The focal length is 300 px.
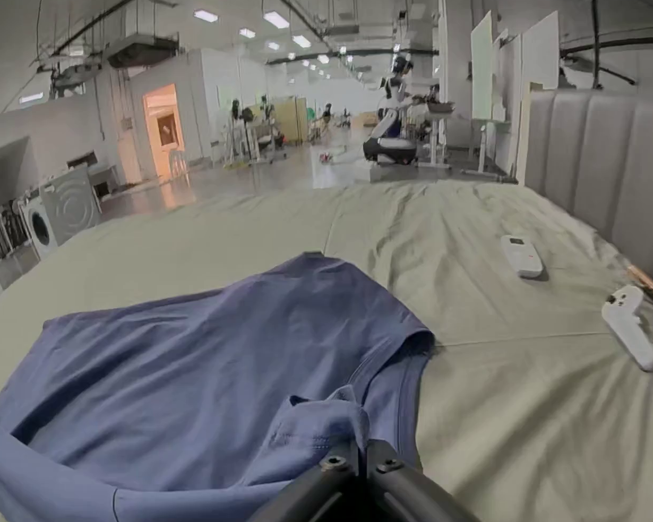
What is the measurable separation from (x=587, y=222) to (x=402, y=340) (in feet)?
2.05

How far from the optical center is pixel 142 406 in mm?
256

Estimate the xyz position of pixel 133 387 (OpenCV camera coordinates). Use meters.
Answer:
(-0.223, 0.130, 0.277)

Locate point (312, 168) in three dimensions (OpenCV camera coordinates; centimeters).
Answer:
(-21.3, -133.7, 428.2)

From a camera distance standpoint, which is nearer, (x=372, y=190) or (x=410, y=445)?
(x=410, y=445)

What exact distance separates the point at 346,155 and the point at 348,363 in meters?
5.03

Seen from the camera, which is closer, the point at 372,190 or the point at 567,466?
the point at 567,466

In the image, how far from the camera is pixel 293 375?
0.896 ft

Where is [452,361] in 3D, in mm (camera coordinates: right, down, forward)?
(127, 100, 274)

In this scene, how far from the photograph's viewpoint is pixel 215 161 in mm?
6461

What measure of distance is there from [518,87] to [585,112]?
292.0 cm

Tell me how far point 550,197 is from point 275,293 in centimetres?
80.8

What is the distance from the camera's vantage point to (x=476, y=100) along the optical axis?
3406mm

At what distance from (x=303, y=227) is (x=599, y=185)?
68.4cm

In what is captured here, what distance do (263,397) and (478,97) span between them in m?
4.36

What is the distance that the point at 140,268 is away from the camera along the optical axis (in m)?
0.60

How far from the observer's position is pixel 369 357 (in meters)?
0.28

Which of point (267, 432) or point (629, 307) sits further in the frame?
point (629, 307)

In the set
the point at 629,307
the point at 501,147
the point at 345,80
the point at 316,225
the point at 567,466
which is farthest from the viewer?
the point at 345,80

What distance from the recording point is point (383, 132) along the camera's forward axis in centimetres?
392.2

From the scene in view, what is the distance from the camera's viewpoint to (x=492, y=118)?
3.00 m

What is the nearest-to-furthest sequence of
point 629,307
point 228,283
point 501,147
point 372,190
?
point 629,307
point 228,283
point 372,190
point 501,147

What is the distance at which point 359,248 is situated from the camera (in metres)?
0.53
